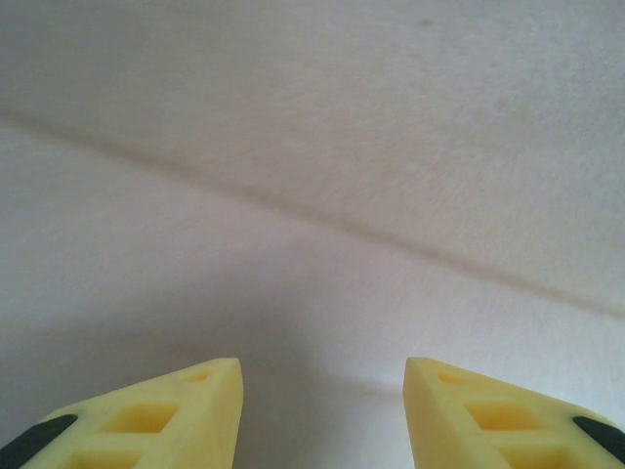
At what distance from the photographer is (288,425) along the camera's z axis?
0.361 feet

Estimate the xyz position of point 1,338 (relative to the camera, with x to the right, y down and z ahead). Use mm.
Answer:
(-73, 24, 88)

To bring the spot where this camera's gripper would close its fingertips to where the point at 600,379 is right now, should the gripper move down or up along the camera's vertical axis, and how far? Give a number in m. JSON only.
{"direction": "down", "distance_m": 0.028}

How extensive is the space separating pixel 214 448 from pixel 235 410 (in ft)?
0.052

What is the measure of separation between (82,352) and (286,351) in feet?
0.180

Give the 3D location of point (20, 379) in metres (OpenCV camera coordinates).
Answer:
(-0.068, 0.033, 0.086)

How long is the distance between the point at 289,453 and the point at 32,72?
0.446 ft

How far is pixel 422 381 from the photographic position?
0.077 metres

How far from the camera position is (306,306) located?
5.03 inches

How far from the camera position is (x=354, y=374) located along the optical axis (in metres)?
0.126

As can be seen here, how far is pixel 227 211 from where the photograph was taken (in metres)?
0.128

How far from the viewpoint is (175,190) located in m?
0.122

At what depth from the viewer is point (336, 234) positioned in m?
0.144

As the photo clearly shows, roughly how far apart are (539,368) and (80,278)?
16.9 centimetres

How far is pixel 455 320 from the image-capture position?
149 mm

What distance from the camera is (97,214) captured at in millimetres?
108

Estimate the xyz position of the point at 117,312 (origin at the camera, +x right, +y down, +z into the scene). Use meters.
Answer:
(-0.053, 0.020, 0.101)

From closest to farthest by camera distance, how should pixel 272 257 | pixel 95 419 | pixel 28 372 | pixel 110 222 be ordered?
pixel 95 419 < pixel 28 372 < pixel 110 222 < pixel 272 257

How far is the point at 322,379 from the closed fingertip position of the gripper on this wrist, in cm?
2.9

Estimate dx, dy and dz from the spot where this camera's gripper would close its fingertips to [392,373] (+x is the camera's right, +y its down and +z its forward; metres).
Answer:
(0.025, 0.013, 0.040)

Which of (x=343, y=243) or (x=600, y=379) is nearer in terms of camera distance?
(x=343, y=243)

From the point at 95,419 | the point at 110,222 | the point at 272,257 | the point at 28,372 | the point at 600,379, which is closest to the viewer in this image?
the point at 95,419

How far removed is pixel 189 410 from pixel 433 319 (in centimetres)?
10.5

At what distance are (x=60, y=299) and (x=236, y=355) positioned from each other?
4.8 centimetres

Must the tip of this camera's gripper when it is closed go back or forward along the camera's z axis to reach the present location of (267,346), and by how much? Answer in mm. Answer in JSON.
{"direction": "forward", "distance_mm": 23}

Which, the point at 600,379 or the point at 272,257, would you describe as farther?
the point at 600,379

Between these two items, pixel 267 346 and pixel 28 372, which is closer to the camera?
pixel 28 372
